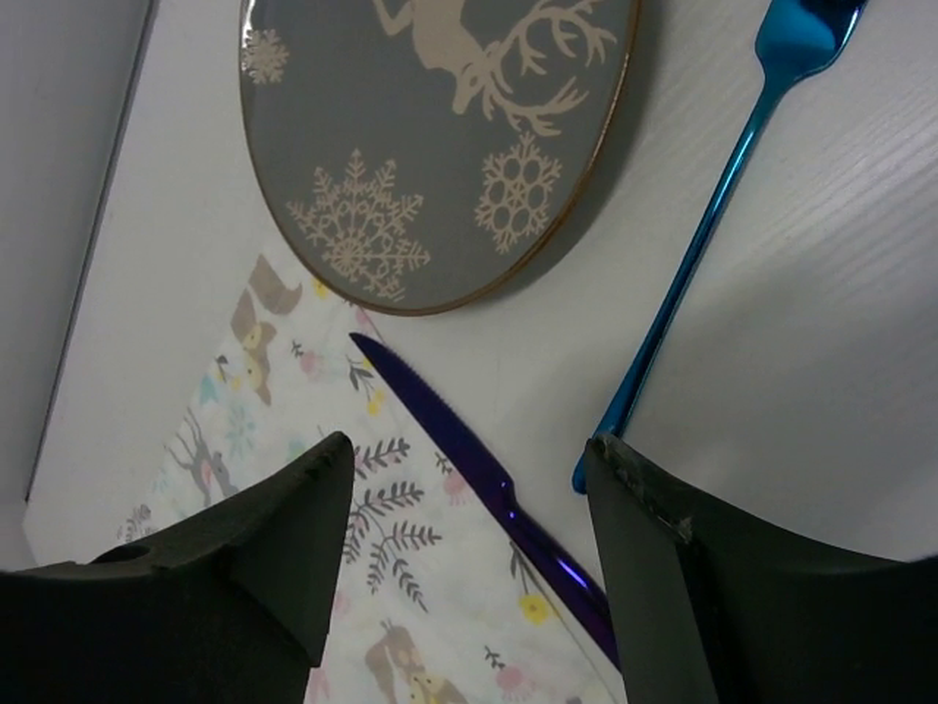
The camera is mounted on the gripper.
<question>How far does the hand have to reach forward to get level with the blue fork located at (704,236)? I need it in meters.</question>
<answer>0.068 m</answer>
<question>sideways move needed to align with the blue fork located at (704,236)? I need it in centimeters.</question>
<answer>7.6 cm to the right</answer>
